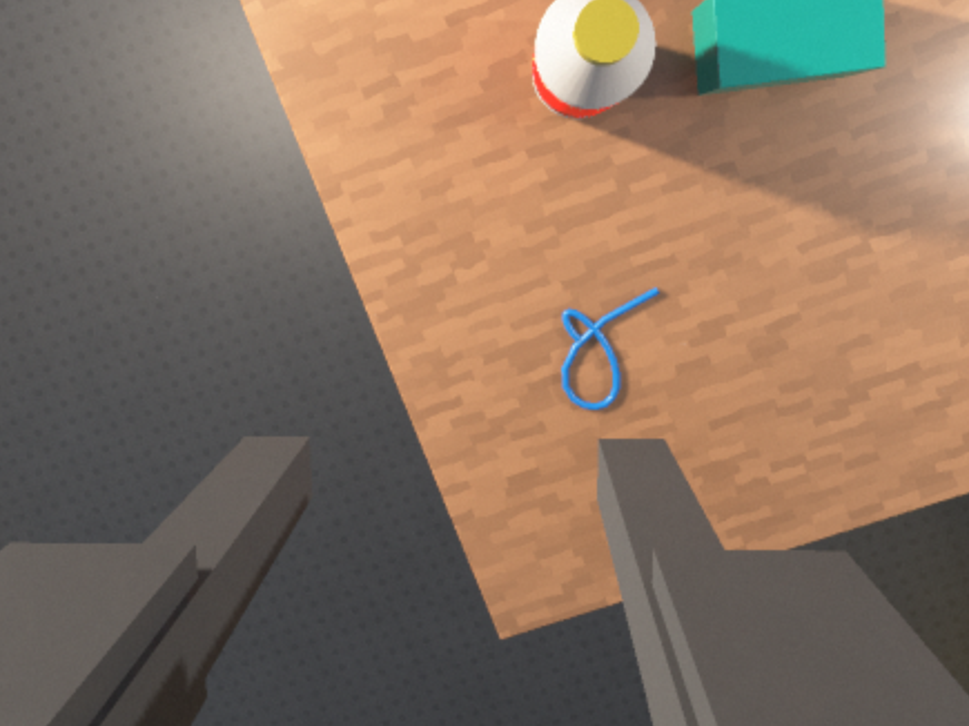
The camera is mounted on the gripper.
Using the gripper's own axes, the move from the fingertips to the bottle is 5.0 cm right, 10.6 cm up and 22.4 cm forward.
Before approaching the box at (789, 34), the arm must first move 18.0 cm right and 12.8 cm up.
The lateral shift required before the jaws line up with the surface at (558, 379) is 4.5 cm right.
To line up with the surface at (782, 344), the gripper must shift right.
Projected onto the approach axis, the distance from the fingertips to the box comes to 33.0 cm.
